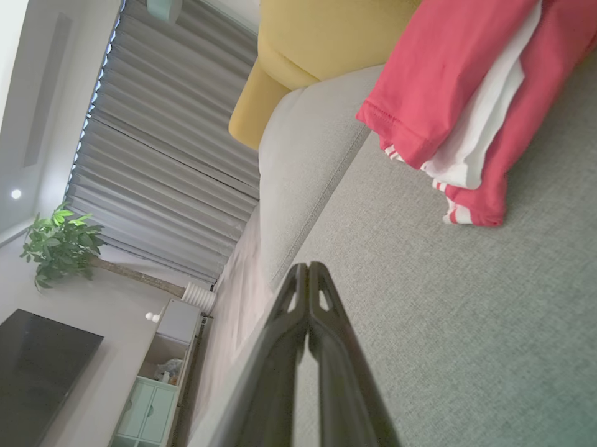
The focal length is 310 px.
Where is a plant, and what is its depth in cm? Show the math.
Pixel: (61, 246)
Endpoints: (48, 216), (78, 274)
Size in pixels = sqrt((78 - 48)^2 + (274 - 216)^2) = 65 px
True size ≈ 62.8 cm
Distance = focal length * true size / size in pixels = 310 * 62.8 / 65 = 299.5 cm
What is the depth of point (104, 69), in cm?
297.1
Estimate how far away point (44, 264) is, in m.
2.796
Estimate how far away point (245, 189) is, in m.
3.678
